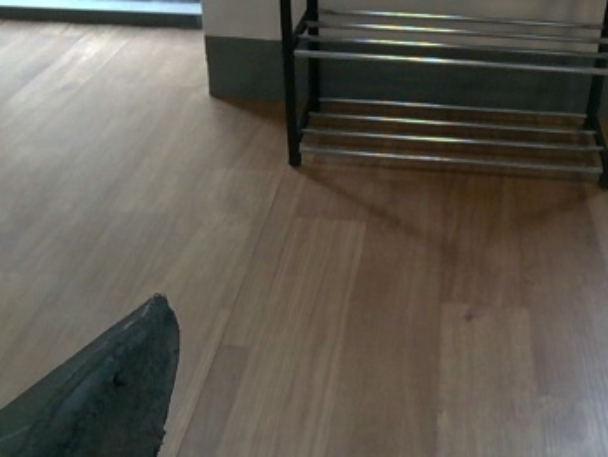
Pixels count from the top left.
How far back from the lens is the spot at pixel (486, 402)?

70.6 cm, roughly.

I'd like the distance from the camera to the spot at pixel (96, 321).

It's about 83.6 cm away.

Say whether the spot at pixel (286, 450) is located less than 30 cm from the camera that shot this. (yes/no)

No.

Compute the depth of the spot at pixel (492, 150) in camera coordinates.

Roughly 112.2 cm from the viewpoint.

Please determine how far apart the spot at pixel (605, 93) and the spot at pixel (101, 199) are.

Around 87.0 cm.

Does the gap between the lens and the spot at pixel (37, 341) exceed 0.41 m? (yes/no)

Yes.

